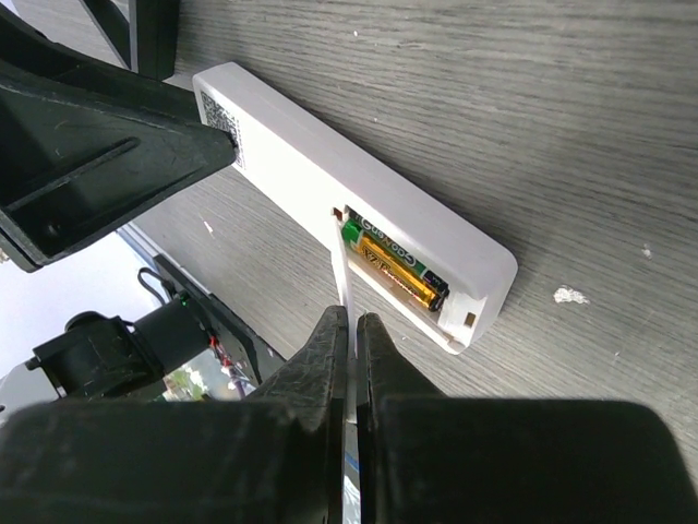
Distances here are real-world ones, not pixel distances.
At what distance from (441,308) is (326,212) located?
0.170 feet

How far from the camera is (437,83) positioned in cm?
12.6

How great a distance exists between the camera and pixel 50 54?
0.651ft

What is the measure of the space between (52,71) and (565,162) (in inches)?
8.04

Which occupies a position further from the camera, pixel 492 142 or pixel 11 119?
pixel 11 119

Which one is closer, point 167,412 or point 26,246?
point 167,412

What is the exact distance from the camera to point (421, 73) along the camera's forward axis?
5.06 inches

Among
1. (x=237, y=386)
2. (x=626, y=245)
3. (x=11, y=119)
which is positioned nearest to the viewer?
(x=626, y=245)

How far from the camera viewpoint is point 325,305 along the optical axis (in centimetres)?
26.0

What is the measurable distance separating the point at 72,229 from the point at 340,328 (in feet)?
0.398

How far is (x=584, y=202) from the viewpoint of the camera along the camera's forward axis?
0.362ft

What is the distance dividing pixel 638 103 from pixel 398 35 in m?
0.065

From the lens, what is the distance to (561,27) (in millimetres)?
94

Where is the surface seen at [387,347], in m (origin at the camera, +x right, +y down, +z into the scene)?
(0.009, 0.020, 0.107)

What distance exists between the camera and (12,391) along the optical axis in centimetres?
39.0

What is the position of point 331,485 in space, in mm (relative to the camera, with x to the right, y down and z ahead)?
(-2, 27, 58)

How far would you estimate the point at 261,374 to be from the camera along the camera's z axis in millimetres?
446

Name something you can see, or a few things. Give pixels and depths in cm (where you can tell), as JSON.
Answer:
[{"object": "batteries", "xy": [397, 264], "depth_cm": 14.6}, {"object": "thin white battery cover", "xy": [341, 273]}]
